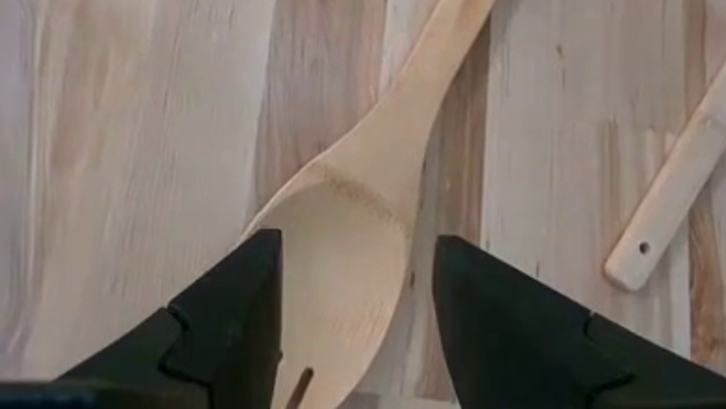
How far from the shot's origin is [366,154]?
0.223 meters

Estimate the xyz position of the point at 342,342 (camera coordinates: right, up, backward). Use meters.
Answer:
(-0.008, -0.047, -0.214)

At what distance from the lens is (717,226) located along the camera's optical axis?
0.861 ft

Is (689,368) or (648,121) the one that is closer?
(689,368)

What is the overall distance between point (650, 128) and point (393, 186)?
0.385 ft

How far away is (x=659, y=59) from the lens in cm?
26.9

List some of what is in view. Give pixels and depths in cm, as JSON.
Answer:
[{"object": "pale wooden slotted spoon", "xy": [404, 162], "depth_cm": 22.7}]

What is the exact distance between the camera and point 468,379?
0.305 ft

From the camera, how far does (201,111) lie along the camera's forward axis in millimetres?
220

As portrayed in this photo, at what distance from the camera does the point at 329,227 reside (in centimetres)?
21.7

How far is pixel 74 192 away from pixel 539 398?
0.183m

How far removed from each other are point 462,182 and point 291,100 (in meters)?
0.073

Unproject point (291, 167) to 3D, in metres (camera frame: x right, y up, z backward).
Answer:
(-0.027, 0.014, -0.225)

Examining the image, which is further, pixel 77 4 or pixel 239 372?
pixel 77 4

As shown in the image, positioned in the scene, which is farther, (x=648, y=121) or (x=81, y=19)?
(x=648, y=121)

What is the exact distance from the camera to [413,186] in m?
0.227

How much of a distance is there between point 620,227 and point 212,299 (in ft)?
0.697

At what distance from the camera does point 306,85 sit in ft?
0.758
